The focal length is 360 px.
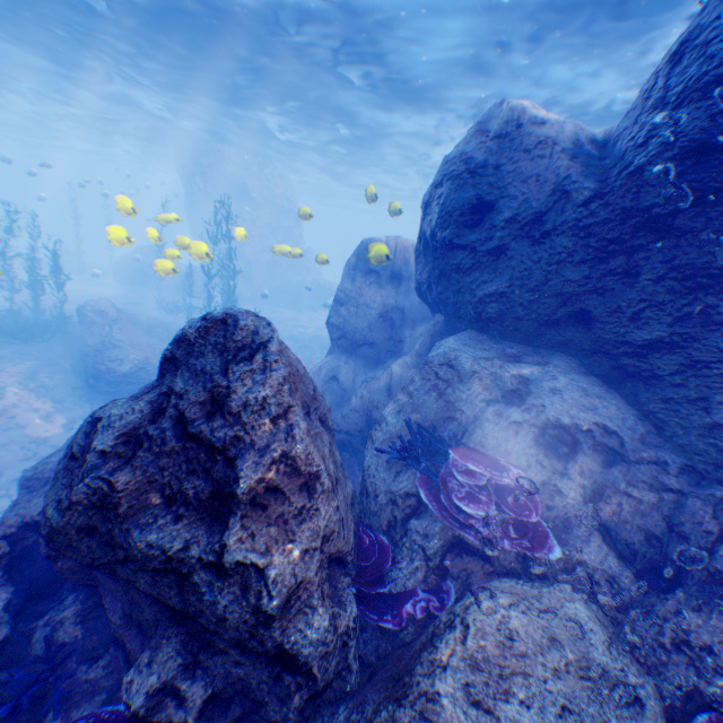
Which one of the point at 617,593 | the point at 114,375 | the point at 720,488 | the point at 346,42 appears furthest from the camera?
the point at 114,375

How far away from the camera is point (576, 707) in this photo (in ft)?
7.50

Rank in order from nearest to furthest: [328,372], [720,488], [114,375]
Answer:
[720,488]
[328,372]
[114,375]

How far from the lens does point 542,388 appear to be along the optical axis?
5203 mm

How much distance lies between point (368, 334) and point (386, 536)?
7.14 m

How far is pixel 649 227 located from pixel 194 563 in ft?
18.4

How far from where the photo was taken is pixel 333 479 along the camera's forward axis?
3732 millimetres

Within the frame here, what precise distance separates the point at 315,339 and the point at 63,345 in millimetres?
13389

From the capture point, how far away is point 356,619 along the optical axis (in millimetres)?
3395

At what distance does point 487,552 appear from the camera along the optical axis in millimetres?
4020

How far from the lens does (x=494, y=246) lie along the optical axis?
5.62 metres

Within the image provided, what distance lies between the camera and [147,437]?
2871 millimetres

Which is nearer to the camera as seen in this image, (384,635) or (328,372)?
(384,635)

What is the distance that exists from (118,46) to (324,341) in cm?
1704

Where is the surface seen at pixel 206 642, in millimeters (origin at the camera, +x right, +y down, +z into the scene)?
(-1254, 2266, 2918)

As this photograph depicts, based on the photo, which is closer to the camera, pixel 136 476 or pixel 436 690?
pixel 436 690

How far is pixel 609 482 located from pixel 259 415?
4.11 meters

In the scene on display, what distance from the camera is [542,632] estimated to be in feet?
8.87

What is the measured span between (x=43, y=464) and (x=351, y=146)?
25.1 m

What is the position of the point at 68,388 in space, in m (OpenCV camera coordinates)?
(-11.69, 1.06, 14.41)

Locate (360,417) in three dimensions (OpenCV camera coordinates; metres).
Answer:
(-0.01, 1.24, 8.01)

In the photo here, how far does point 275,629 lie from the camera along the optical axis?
2703 millimetres
